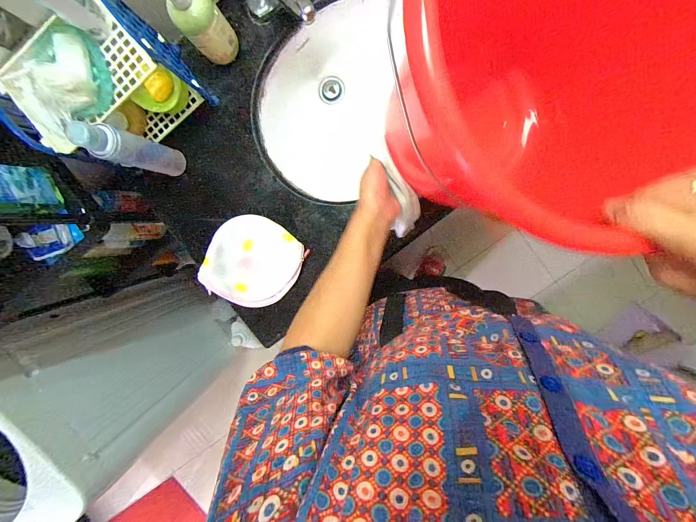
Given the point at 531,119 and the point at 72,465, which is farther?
the point at 72,465

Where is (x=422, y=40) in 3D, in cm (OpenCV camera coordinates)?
(4.4, -12.8, 17.1)

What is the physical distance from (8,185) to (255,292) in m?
0.39

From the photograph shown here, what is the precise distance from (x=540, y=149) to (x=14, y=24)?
29.74 inches

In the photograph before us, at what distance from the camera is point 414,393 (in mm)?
224

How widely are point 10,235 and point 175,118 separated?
33.7 cm

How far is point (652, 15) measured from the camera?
30.8 centimetres

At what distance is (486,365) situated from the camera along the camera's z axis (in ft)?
0.76

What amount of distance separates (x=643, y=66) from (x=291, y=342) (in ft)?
1.70

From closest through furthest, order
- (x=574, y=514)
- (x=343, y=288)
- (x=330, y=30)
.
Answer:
1. (x=574, y=514)
2. (x=343, y=288)
3. (x=330, y=30)

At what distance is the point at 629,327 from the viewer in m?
1.37

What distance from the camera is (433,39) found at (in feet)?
0.56

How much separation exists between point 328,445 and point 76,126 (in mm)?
518

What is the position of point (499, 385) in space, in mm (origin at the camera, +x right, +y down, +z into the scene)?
(113, 92, 218)

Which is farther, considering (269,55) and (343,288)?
(269,55)

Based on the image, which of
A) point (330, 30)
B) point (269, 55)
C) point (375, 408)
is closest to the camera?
point (375, 408)

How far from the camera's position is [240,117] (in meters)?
0.58

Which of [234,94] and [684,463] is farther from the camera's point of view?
[234,94]

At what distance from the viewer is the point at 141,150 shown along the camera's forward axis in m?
0.50

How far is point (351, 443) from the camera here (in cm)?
21.2

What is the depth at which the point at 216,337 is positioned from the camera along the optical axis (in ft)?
4.13

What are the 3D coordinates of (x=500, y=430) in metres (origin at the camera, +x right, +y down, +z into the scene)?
(0.099, 0.109, 0.190)

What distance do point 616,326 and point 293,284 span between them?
1.63m
